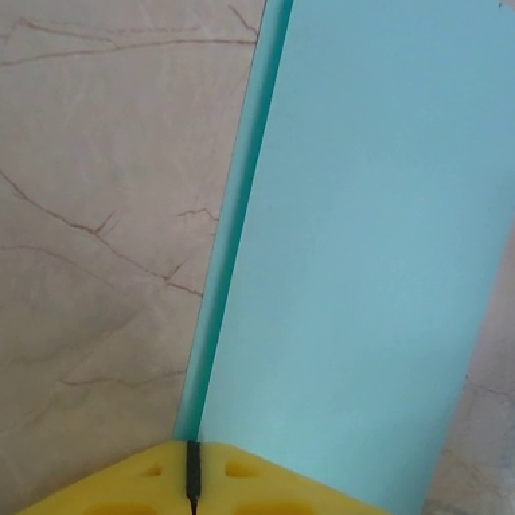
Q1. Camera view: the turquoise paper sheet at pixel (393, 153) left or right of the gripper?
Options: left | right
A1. right

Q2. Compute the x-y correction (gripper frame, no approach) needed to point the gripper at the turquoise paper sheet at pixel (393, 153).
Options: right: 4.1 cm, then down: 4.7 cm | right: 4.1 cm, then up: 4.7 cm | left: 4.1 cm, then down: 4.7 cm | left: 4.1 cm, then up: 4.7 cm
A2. right: 4.1 cm, then up: 4.7 cm

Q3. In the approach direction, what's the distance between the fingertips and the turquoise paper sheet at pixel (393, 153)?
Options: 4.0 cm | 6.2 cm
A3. 4.0 cm

